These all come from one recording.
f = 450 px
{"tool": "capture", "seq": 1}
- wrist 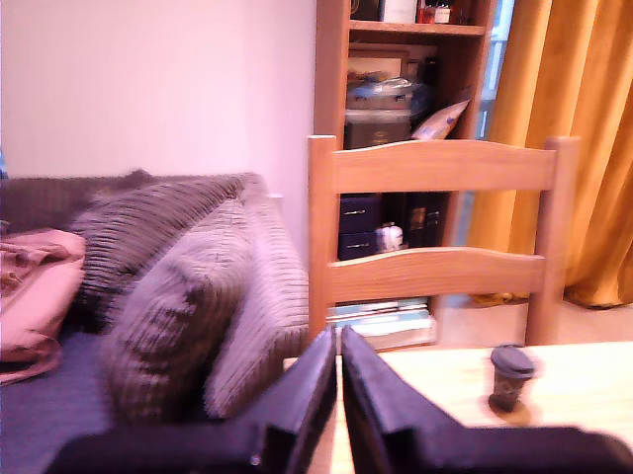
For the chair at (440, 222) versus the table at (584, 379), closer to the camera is the table.
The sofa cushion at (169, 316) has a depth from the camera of 47.6 cm.
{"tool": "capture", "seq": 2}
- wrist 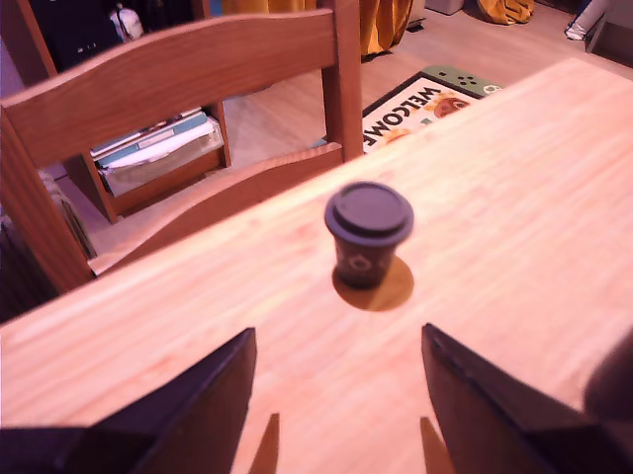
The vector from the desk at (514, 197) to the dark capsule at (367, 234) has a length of 11.8 cm.
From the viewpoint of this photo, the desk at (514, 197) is 24.5 cm away.
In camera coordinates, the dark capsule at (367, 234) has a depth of 17.0 cm.
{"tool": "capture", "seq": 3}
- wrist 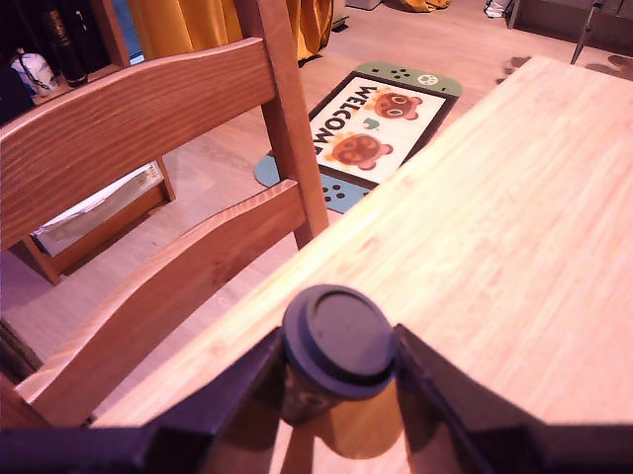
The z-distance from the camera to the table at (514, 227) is 21.2 cm.
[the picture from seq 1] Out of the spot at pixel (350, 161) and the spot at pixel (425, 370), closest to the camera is the spot at pixel (425, 370).
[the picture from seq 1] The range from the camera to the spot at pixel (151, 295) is 49.3 cm.
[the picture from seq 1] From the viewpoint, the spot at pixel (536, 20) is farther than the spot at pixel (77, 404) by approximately 71.4 cm.
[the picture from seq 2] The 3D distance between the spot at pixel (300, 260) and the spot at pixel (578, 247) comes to 13.7 cm.
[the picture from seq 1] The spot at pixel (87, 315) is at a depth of 73.1 cm.
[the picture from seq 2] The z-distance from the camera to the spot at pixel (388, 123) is 156.7 cm.
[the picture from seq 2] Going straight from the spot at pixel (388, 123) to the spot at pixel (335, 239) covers 146.7 cm.
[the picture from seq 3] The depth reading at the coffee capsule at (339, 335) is 12.0 cm.
